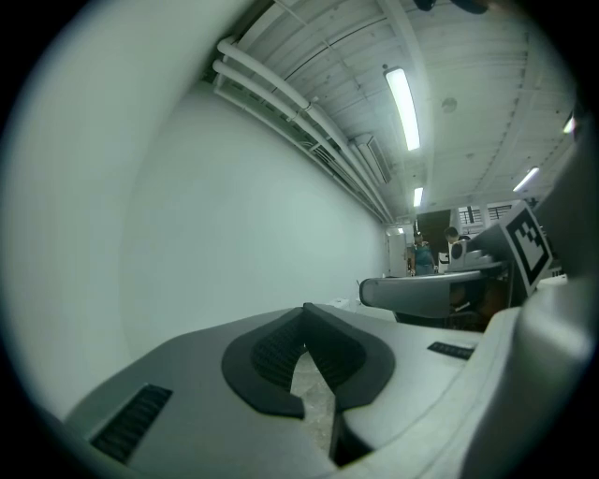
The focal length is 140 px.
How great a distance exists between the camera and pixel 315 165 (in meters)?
1.891

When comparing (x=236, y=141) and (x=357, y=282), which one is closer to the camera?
(x=236, y=141)

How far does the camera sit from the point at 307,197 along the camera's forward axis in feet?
5.422

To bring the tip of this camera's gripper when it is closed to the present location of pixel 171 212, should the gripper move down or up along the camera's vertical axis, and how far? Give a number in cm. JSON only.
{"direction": "up", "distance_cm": 20.6}

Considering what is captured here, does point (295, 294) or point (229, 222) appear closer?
point (229, 222)

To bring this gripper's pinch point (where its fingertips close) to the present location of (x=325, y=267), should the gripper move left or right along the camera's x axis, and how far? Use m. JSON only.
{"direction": "right", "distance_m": 0.308}

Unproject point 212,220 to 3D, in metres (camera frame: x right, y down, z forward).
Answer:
(-0.599, -0.119, 0.874)

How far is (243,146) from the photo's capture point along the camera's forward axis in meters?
1.087

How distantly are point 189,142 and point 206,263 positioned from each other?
882 millimetres

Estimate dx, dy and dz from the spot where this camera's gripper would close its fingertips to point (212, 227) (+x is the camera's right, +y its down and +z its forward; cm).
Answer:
(-60.4, -12.0, 76.2)

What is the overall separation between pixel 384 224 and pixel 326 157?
3.477m

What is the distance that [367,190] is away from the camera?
2530 mm

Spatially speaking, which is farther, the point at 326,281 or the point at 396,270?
the point at 396,270

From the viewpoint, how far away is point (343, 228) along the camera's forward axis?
2.240 m

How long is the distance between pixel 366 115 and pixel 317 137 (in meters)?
0.703

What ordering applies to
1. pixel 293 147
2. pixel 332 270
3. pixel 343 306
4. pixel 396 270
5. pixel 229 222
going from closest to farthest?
1. pixel 229 222
2. pixel 343 306
3. pixel 293 147
4. pixel 332 270
5. pixel 396 270

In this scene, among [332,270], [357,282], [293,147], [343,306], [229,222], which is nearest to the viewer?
[229,222]

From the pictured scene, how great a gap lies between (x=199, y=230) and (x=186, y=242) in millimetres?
115

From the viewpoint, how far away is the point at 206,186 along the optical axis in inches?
33.47

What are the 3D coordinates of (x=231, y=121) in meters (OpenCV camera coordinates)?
(-0.628, -1.067, 0.996)

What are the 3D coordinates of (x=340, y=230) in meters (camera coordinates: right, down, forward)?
(0.623, -0.110, 2.159)

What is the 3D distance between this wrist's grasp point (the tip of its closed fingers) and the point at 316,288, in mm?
1589

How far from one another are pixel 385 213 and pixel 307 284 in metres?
3.461

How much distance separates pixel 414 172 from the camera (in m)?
2.158

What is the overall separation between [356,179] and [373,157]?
19.01 inches

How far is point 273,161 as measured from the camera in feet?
4.352

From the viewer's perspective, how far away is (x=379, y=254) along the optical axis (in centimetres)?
378.8
